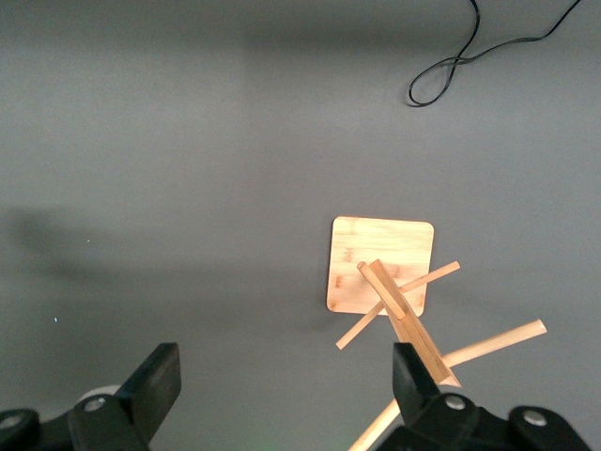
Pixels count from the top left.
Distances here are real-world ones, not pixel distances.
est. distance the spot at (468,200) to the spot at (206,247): 430 mm
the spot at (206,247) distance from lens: 602 mm
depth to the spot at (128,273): 614 mm
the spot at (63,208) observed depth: 598 mm
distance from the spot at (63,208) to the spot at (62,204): 6 mm
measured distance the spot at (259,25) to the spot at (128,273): 452 mm
